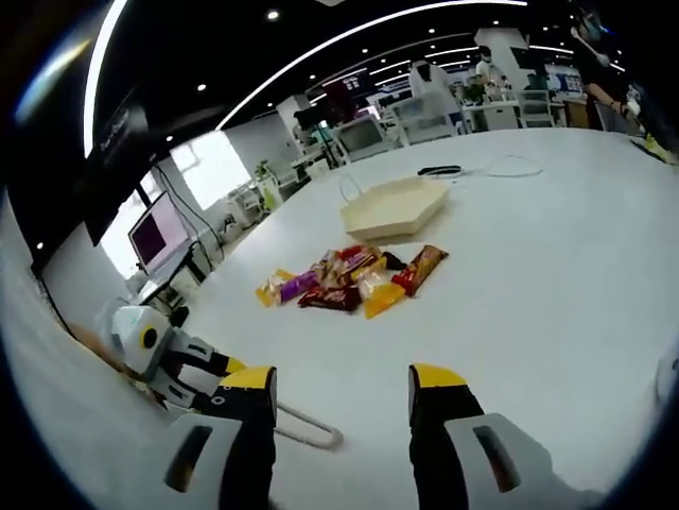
Depth of the wrapped snacks at (350, 282) from the viewer?
Answer: 0.299 meters
How far from the camera would you say the container at (395, 207) is?
Answer: 0.429 meters
Let me know whether point (254, 188) is farther from the camera than 1.9 meters.
Answer: Yes
Please tell me the depth of point (483, 238) as seen from the camera.
Answer: 0.258 meters
Camera distance of point (392, 375)?
Answer: 0.178 meters
Between point (232, 385) and point (361, 424), which is nearer the lens?
Answer: Point (232, 385)
